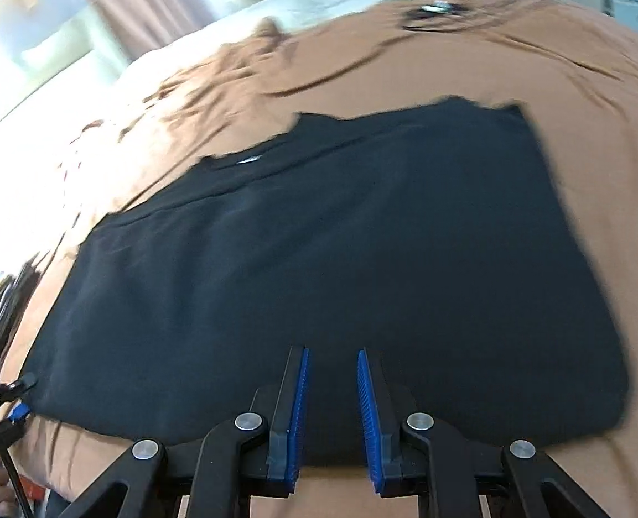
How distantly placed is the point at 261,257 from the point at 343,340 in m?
0.107

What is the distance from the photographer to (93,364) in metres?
0.287

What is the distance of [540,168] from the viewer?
235mm

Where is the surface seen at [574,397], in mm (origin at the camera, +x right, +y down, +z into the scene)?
(125, 68, 129)

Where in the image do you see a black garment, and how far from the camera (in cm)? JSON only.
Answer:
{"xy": [337, 274], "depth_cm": 23.5}

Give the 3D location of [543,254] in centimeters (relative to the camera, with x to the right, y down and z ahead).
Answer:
(13.9, -0.3, 18.6)

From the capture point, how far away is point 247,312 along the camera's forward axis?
0.246 meters

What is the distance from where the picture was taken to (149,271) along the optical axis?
1.104ft

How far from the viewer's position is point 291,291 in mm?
242

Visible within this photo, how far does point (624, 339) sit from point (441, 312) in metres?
0.112

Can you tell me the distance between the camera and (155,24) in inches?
49.11

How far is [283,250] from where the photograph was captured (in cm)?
27.3

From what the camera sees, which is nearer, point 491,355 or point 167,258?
point 491,355

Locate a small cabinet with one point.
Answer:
(636, 9)

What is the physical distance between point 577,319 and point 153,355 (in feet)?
0.988

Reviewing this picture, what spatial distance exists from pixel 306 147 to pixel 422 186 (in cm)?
15.1

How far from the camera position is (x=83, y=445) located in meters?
0.236

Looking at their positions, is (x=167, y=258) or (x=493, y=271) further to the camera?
(x=167, y=258)

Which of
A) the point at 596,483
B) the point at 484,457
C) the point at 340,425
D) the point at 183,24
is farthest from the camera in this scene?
the point at 183,24
